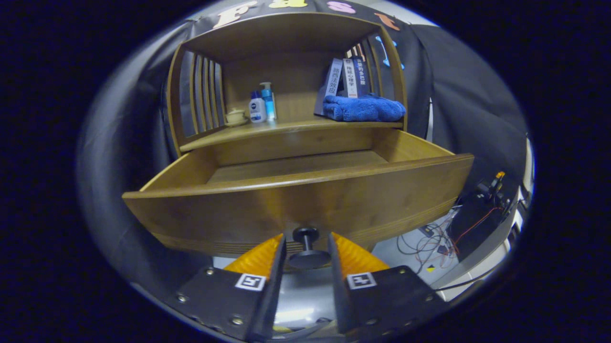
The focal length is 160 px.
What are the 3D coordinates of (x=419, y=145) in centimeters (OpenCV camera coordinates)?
(21.6, -7.3, 24.4)

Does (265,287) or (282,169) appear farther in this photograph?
(282,169)

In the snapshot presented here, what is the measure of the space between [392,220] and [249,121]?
1.996 ft

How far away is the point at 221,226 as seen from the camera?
0.450 feet

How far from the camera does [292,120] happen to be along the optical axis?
412 millimetres

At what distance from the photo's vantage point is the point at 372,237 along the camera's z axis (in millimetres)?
180

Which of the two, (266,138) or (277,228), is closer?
(277,228)

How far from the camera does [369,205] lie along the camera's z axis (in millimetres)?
146

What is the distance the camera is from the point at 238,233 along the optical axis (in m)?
0.144

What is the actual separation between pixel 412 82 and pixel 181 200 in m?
1.101

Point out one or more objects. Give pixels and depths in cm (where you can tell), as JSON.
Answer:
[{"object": "wooden cabinet", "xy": [286, 33]}, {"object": "dark round knob", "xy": [308, 247], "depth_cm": 13.0}, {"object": "drawer", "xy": [305, 200], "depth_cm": 13.0}, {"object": "folded blue towel", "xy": [363, 108], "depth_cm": 26.7}, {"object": "floor", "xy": [396, 249], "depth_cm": 78.8}, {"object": "small cream lidded cup", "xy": [236, 116], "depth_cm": 47.1}]

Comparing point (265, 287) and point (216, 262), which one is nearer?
point (265, 287)

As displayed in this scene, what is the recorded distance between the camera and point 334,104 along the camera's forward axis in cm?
29.4

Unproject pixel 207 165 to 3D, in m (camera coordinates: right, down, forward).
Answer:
(-0.273, -0.038, 0.357)

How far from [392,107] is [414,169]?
220 millimetres

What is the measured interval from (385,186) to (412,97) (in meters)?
0.924

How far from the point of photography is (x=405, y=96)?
256mm

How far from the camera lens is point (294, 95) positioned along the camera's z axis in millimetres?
541
